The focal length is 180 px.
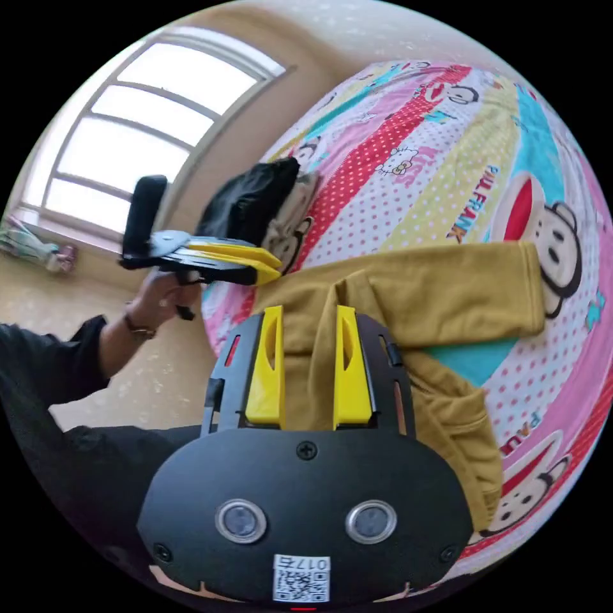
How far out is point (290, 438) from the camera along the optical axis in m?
0.047

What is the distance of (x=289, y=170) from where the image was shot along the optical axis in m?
0.300

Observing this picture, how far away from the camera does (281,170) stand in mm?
300

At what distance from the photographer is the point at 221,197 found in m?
0.374

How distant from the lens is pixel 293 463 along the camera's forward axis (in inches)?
1.60

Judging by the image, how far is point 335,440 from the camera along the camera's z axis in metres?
0.046

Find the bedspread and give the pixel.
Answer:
(447, 159)

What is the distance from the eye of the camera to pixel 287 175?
0.300 meters

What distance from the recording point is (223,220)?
0.955 feet

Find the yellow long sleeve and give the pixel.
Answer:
(408, 300)
